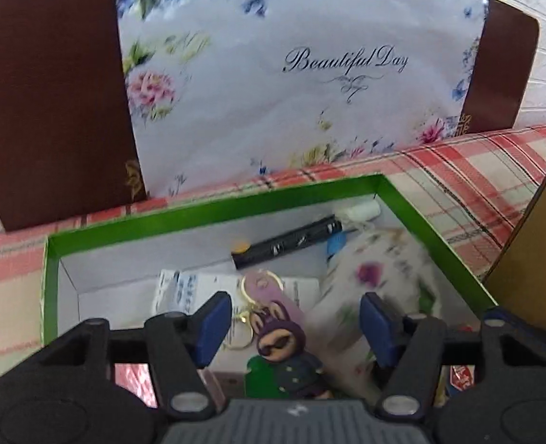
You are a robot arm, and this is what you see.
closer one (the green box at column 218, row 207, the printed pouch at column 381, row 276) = printed pouch
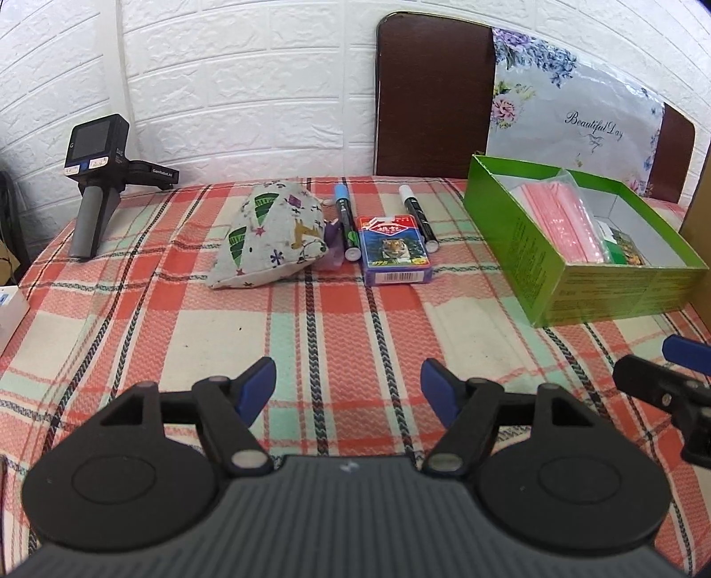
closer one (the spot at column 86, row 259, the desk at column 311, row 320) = desk at column 311, row 320
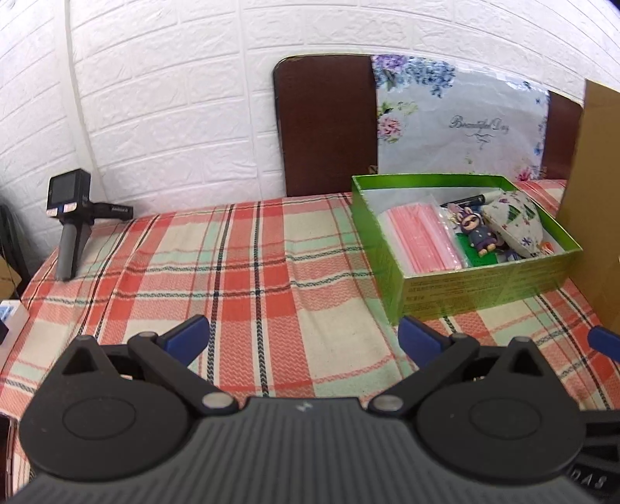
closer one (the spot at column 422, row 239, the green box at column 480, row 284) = green box at column 480, row 284
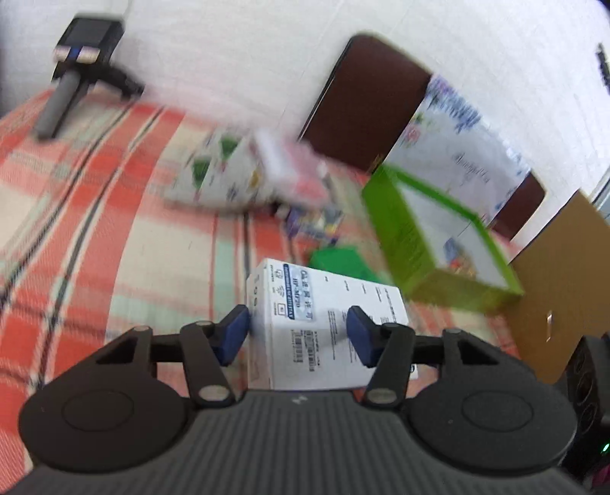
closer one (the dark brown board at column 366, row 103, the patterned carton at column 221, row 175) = patterned carton
